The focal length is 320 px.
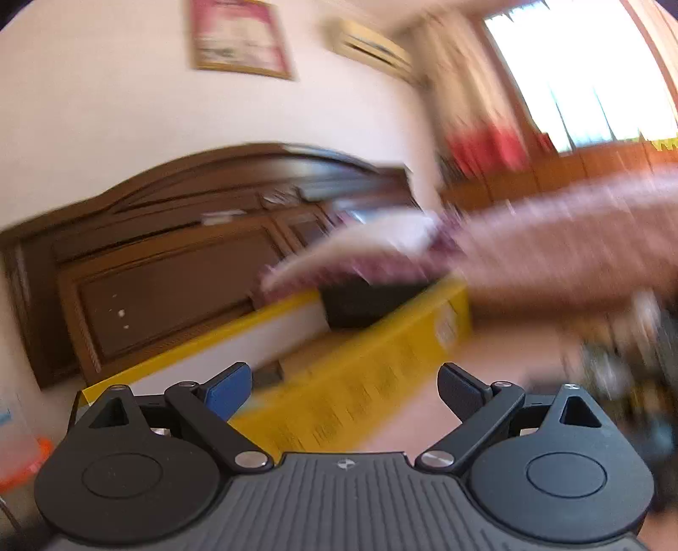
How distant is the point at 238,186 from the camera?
3.697ft

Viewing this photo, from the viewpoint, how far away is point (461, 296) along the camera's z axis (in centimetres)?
44.2

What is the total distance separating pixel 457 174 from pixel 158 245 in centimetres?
237.2

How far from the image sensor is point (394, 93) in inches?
85.72

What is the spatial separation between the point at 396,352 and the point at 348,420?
93 millimetres

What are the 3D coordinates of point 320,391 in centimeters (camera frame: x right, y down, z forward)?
(-2.3, 8.4, 25.6)

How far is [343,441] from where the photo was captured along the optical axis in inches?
10.77

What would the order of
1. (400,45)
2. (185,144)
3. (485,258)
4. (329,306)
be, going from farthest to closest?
(400,45) → (185,144) → (329,306) → (485,258)

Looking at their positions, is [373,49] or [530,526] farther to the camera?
[373,49]

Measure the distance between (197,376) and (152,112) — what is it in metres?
1.061

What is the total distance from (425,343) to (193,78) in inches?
55.30

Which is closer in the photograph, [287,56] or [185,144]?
[185,144]

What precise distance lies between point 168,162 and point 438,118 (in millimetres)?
2421

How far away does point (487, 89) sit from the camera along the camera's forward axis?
2.035 meters

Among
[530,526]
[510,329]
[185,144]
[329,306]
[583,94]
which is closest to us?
[530,526]

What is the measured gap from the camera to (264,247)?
1.064 meters

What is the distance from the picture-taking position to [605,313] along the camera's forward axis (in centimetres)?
32.5

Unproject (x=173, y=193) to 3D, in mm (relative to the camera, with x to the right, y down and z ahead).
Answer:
(-594, -338, 929)

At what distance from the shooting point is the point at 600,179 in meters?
1.526

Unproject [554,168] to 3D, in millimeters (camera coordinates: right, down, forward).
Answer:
(1462, -868, 1749)

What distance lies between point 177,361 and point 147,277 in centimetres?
46.2

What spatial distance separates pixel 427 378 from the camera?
0.370 m

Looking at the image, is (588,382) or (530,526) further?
(588,382)
